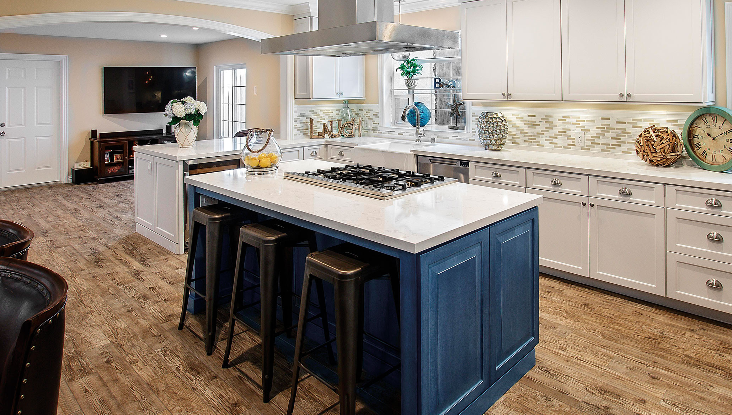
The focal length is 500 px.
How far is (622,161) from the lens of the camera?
153 inches

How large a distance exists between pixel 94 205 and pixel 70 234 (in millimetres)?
1570

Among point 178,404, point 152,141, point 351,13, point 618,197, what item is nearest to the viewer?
point 178,404

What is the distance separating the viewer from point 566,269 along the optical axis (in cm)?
384

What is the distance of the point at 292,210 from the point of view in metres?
2.40

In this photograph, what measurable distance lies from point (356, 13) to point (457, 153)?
1.95m

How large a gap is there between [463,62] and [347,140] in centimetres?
184

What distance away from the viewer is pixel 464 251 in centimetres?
210

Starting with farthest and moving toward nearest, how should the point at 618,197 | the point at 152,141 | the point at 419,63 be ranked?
the point at 152,141, the point at 419,63, the point at 618,197

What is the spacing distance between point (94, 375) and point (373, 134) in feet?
14.4

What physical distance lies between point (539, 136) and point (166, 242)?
363cm

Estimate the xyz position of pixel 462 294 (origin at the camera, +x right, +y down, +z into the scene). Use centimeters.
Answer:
(40, 36, 210)

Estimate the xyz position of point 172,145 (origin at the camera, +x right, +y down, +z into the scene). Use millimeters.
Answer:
(-2068, -661, 5346)

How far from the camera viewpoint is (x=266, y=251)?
242 cm

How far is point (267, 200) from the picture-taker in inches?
101

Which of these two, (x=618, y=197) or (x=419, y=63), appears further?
(x=419, y=63)

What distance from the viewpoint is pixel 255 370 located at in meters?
2.64

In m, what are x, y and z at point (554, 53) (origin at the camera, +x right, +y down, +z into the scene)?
(1.54, -1.26, 4.09)

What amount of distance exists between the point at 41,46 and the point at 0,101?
1106 millimetres

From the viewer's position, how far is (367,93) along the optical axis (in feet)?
20.7

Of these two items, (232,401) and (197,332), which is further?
(197,332)

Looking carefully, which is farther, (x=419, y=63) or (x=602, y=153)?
(x=419, y=63)

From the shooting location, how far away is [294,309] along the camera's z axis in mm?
3098
